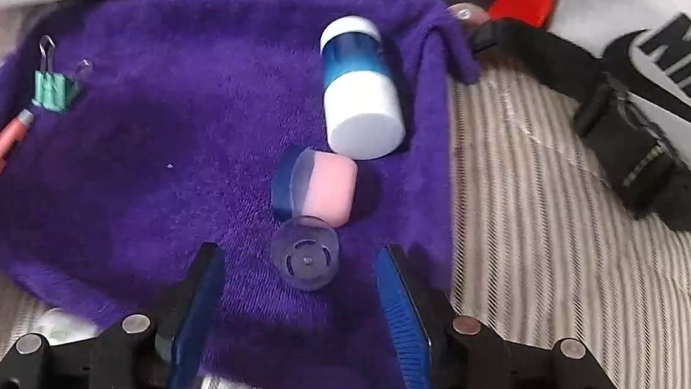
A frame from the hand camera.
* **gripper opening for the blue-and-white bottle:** 3.5 cm
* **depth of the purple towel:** 20.0 cm
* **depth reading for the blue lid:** 16.3 cm
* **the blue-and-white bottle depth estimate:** 16.8 cm
